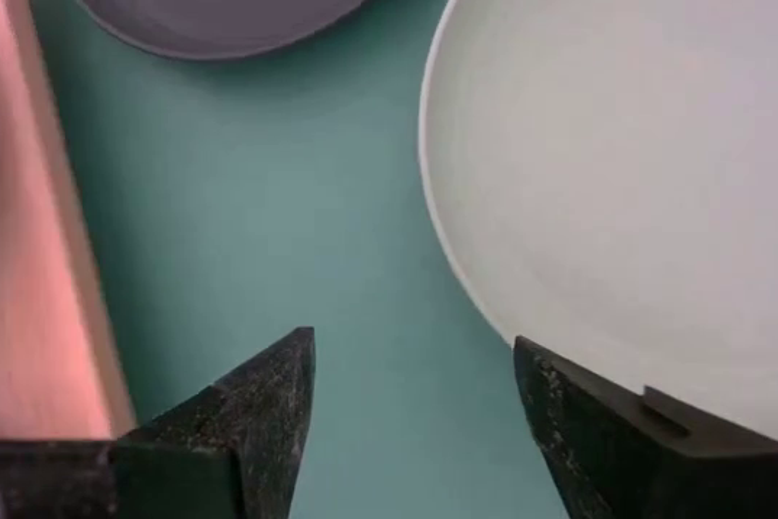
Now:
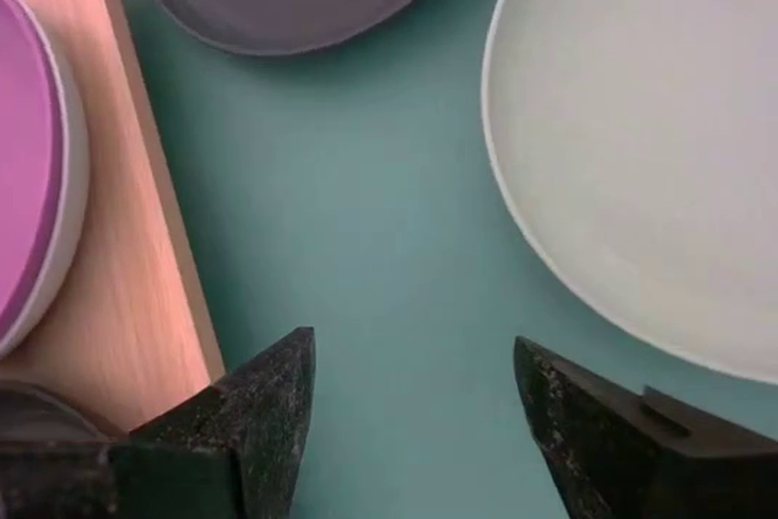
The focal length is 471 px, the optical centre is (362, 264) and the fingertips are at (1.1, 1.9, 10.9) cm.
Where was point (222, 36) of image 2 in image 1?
[150, 37]
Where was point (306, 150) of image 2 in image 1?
[234, 160]
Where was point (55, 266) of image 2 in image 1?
out of view
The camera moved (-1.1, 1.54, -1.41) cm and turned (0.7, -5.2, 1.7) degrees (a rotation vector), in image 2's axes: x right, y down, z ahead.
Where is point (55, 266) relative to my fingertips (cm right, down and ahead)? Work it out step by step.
Match in image 1: out of view, so can't triangulate
Estimated depth ≈ 19.8 cm
Right of the camera ≈ -13.1 cm
Down from the camera ≈ 0.1 cm
From the fingertips = (right, down, depth) - fingertips = (-13.1, 0.1, 19.8) - (1.1, 1.9, 10.9) = (-14.2, -1.8, 8.9) cm
Between the fingers? no
